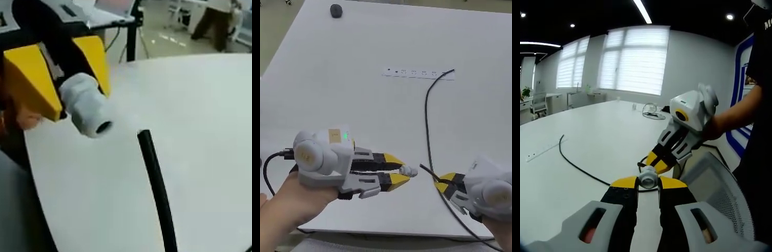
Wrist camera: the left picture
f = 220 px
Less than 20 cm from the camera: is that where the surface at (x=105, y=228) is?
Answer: No
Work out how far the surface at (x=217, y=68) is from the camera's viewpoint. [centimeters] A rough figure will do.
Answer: Approximately 72 cm
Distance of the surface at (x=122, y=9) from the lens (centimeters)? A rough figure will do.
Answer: Approximately 60 cm
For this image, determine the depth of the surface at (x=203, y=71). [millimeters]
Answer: Approximately 678 mm
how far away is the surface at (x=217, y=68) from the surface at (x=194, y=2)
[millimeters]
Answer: Approximately 3717 mm
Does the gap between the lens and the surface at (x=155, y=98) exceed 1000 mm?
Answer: No
